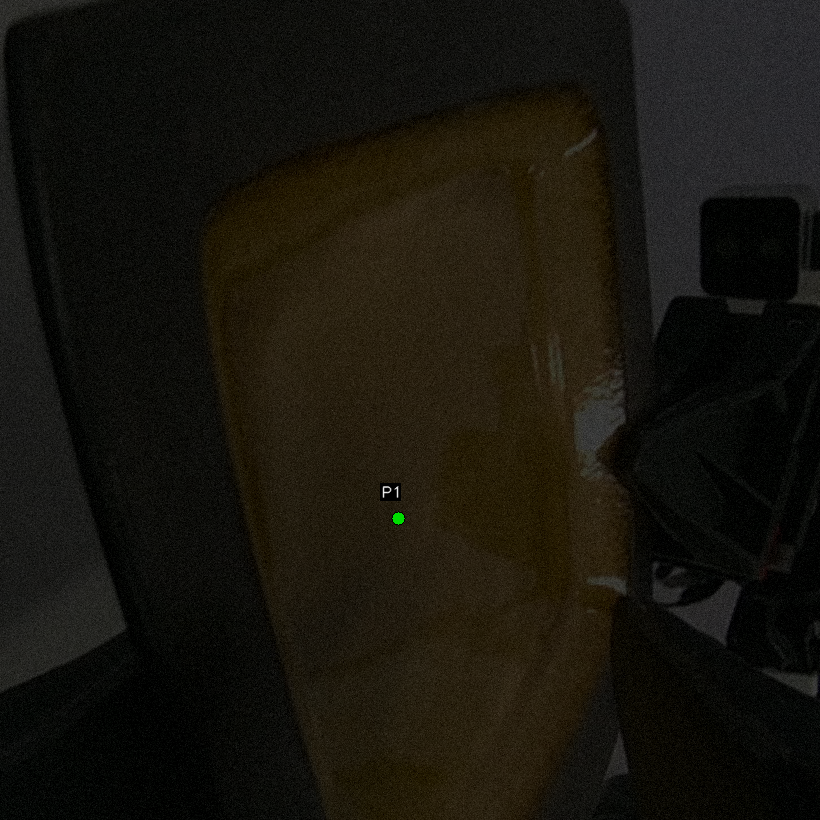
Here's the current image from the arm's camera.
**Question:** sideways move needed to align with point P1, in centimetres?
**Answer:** left: 0.5

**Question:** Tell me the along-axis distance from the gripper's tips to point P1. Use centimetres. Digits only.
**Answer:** 1.5

